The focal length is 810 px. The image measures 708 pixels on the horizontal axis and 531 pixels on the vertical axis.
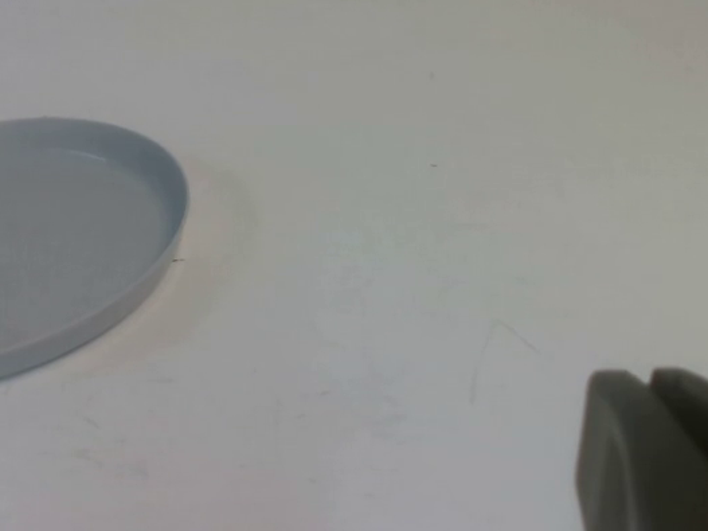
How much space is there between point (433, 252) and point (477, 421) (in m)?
0.100

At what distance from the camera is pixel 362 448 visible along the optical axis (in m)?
0.293

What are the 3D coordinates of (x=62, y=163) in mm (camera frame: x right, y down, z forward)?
(-156, -55, 438)

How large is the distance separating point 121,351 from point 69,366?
0.021 meters

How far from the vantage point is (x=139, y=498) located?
279mm

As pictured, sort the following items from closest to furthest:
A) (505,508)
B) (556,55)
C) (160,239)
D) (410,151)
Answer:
1. (505,508)
2. (160,239)
3. (410,151)
4. (556,55)

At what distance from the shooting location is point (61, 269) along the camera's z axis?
0.371m

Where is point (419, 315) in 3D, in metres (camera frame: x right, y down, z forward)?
(0.028, 0.021, 0.347)

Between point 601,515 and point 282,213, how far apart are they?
308 mm

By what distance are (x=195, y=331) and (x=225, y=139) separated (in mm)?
155

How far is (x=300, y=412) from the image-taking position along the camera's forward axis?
1.005 ft

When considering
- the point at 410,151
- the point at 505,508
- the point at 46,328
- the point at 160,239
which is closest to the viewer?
the point at 505,508

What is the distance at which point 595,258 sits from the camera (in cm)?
37.4

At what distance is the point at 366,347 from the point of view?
1.091 feet

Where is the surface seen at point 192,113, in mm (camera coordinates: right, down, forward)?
(-96, -90, 484)

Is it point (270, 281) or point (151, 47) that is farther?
point (151, 47)

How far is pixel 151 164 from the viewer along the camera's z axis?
0.420 m

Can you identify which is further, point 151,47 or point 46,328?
point 151,47

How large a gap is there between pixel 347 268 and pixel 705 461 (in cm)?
28.6

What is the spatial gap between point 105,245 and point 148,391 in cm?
9.7

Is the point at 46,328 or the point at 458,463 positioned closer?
the point at 458,463

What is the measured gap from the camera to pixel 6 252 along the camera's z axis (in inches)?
15.00

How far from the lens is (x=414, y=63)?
527mm
